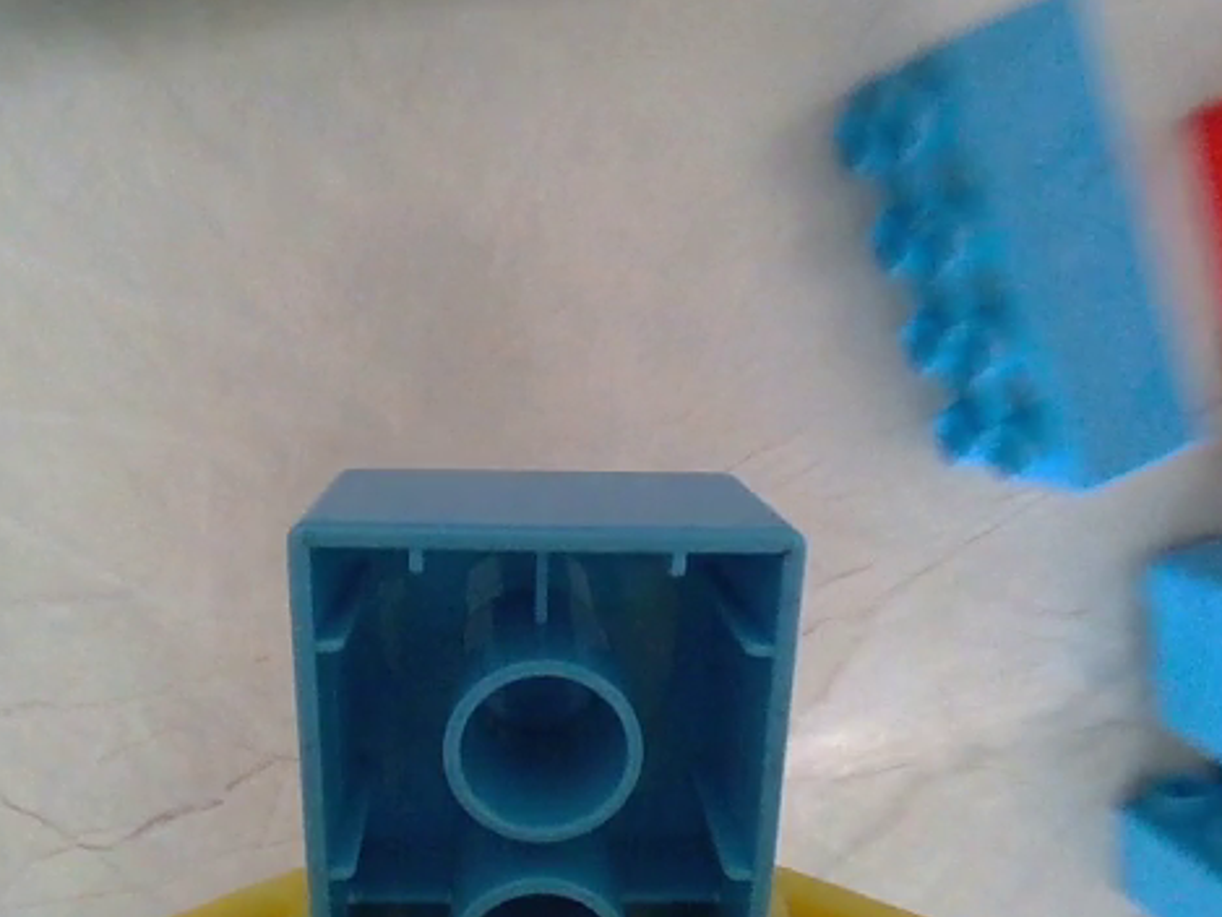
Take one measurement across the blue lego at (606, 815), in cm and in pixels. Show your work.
Real span ≈ 3.1 cm
Edge pixels: (306, 815), (775, 815)
Span in pixels = 775 − 306 = 469 px
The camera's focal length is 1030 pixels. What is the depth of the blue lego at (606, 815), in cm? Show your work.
Distance = focal length × real span ÷ span in pixels = 1030 × 3.1 ÷ 469 = 6.8 cm
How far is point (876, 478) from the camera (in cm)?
17.0
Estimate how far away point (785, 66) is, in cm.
15.4
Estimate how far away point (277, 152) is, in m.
0.150
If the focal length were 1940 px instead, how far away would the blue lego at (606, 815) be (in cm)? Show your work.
Distance = focal length × real span ÷ span in pixels = 1940 × 3.1 ÷ 469 = 12.8 cm
